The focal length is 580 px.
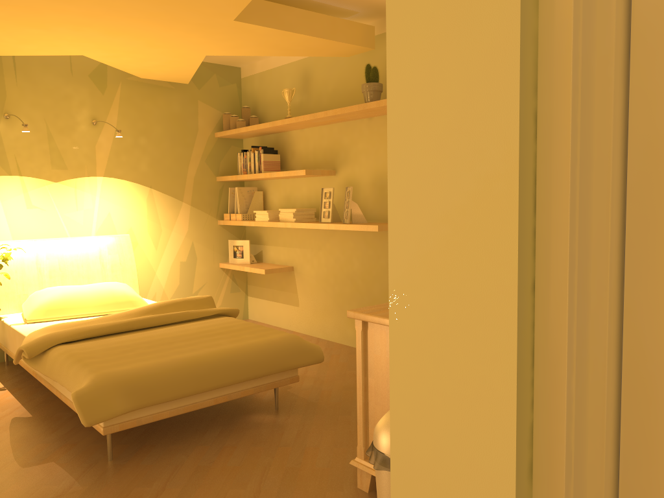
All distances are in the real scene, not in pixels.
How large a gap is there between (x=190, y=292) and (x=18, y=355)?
7.38 feet

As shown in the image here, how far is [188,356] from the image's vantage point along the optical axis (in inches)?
106

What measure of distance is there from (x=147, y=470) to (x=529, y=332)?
1958mm

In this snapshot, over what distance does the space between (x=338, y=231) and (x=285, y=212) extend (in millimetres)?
477

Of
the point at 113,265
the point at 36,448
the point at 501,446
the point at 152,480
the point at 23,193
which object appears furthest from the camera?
the point at 113,265

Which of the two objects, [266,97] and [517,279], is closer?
[517,279]

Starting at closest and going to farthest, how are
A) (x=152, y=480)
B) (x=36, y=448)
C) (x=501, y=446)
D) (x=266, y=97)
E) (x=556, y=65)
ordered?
(x=556, y=65) → (x=501, y=446) → (x=152, y=480) → (x=36, y=448) → (x=266, y=97)

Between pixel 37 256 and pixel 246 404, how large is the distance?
2.12 meters

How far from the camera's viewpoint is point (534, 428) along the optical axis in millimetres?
1162

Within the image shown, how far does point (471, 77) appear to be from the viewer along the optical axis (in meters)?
1.15

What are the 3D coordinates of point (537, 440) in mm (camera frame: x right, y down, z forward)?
(415, 386, 1159)

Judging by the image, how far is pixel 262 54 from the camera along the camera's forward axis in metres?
3.97

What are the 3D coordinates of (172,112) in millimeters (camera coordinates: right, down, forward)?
(-1382, -1185, 4991)

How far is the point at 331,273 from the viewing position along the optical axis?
4.62 m

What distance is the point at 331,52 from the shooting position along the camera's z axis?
3.93 m

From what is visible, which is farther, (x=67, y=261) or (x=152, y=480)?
(x=67, y=261)

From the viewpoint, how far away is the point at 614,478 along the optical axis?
1.18m

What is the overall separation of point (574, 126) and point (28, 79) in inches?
169

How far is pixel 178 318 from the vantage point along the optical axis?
11.3 ft

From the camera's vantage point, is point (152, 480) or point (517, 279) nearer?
point (517, 279)

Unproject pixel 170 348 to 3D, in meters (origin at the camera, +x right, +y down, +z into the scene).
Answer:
(-0.80, 0.50, 2.86)

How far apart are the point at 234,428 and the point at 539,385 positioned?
209cm

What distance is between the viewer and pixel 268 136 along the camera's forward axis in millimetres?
5142
